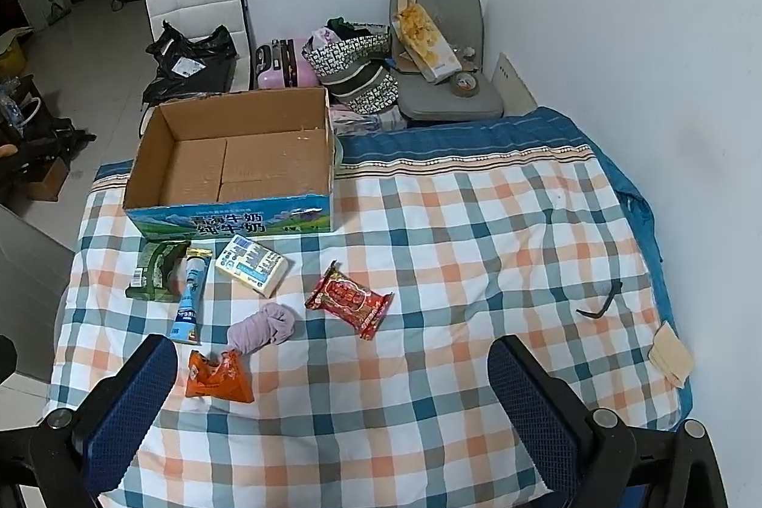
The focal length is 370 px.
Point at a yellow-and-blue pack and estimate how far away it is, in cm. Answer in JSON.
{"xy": [251, 267], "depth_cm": 52.4}
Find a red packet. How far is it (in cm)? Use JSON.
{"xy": [348, 300], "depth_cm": 51.3}
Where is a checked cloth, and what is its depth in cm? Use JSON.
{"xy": [456, 279], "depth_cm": 54.1}
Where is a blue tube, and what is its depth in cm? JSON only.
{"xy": [189, 302], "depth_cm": 51.0}
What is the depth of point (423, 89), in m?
1.239
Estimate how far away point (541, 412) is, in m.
0.076
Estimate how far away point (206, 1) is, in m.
1.149
